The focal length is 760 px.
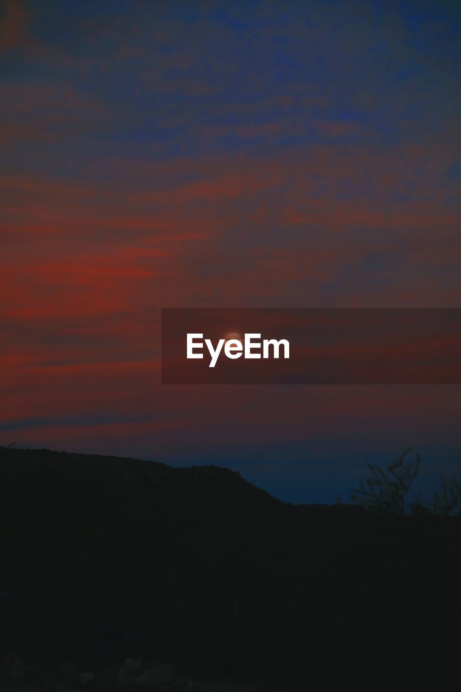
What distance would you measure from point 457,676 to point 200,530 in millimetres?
7640

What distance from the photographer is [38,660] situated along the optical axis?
12.8 m

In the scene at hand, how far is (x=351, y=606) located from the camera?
13.2 meters

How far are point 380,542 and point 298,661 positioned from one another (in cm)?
355

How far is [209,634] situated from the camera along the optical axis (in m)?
13.1

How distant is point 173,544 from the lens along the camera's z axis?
643 inches

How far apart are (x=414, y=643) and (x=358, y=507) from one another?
19.5ft

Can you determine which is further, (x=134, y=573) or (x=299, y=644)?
(x=134, y=573)

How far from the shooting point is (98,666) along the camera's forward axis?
12492 millimetres

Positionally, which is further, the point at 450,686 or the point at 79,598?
the point at 79,598

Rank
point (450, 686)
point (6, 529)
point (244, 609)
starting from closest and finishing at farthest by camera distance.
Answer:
point (450, 686)
point (244, 609)
point (6, 529)

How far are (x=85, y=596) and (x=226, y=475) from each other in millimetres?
8495

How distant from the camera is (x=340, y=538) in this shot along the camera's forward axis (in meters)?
16.3

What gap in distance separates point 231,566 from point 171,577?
1.25 metres

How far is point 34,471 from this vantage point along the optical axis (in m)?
19.0

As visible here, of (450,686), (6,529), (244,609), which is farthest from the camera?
(6,529)

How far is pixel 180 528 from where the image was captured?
57.3ft

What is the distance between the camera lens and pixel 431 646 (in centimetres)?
1202

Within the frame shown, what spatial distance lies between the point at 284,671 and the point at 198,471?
9.80 m

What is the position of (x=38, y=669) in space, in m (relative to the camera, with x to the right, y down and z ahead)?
(-3.09, 5.19, 12.21)

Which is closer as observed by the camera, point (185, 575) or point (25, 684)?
point (25, 684)

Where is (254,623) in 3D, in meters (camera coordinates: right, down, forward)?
(0.42, 4.85, 13.26)

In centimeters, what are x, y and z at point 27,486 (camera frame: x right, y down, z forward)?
(-484, 334, 1808)
